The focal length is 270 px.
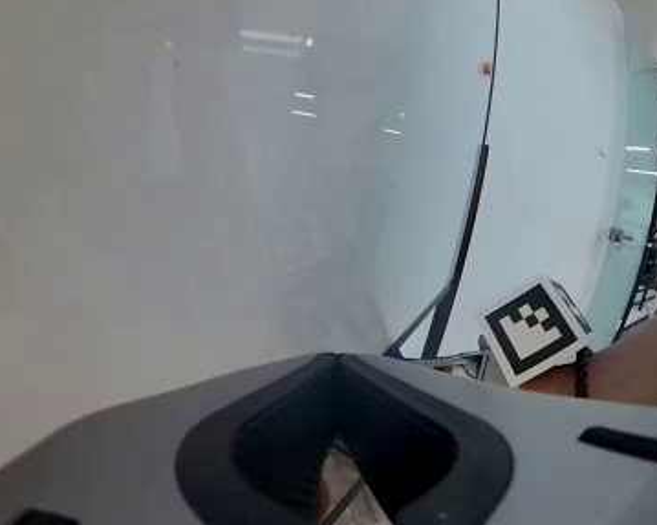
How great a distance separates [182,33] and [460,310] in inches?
41.81

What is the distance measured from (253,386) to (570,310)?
21.7 cm

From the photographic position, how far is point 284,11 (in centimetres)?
8.9

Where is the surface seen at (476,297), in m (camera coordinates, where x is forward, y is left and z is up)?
(0.967, -0.554, -0.144)

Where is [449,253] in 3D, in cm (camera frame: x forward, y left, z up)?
(49.5, -22.8, 1.3)

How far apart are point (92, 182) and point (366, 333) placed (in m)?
0.254

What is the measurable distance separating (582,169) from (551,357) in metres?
1.397

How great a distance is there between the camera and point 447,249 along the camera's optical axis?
47.2 cm

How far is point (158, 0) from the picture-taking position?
5.4 cm

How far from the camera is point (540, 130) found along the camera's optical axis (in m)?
0.815

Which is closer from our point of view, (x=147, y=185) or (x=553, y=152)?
(x=147, y=185)

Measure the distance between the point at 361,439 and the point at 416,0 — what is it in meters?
0.288

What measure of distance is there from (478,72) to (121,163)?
0.524 meters

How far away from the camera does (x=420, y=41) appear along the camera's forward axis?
18.4cm

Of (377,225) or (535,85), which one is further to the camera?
(535,85)

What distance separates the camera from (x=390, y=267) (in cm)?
27.2

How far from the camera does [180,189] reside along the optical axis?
9.2 cm

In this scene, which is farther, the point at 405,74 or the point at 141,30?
the point at 405,74

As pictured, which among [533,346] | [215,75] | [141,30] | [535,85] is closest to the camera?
[141,30]

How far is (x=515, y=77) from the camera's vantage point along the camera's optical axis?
71.3cm

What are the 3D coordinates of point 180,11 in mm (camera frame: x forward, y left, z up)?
(61, 50, 78)

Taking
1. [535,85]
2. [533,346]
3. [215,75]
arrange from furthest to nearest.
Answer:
[535,85] > [533,346] > [215,75]

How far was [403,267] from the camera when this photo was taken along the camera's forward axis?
30.2 centimetres
